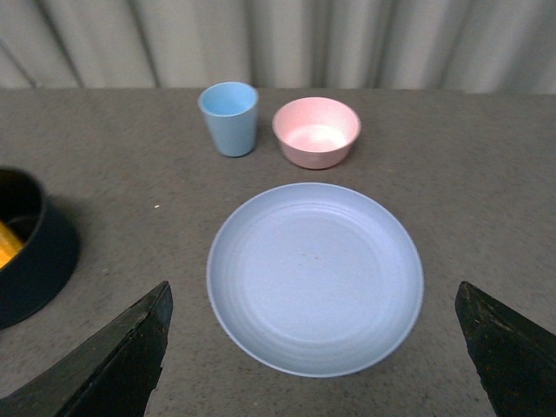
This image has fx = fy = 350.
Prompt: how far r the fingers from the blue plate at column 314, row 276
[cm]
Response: 28.2 centimeters

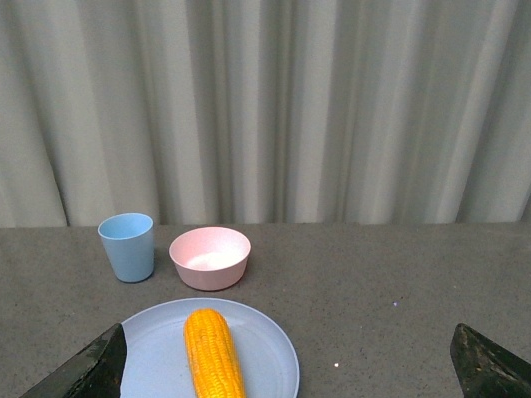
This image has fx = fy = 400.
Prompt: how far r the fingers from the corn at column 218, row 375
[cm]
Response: 29.4 centimeters

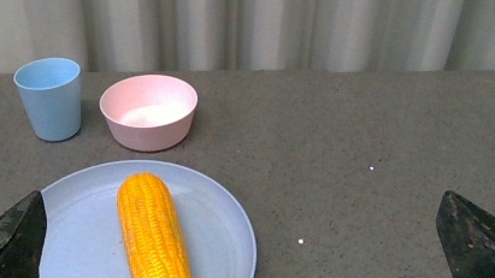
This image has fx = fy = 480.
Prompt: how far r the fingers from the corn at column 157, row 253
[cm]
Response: 29.6 centimeters

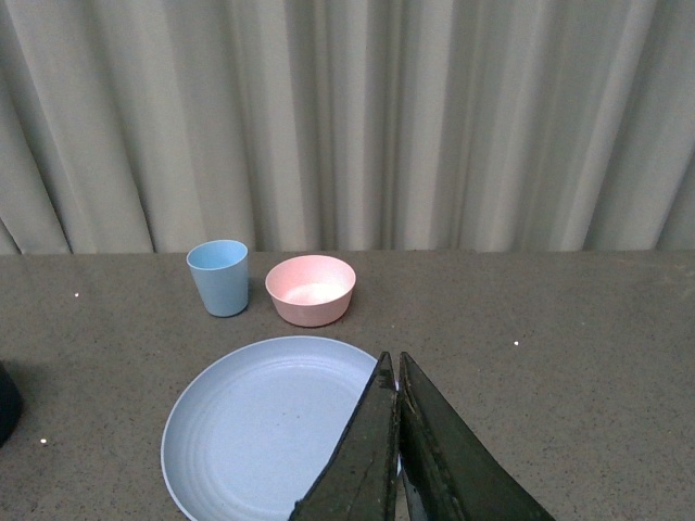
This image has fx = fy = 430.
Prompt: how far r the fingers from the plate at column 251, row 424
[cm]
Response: 35.4 centimeters

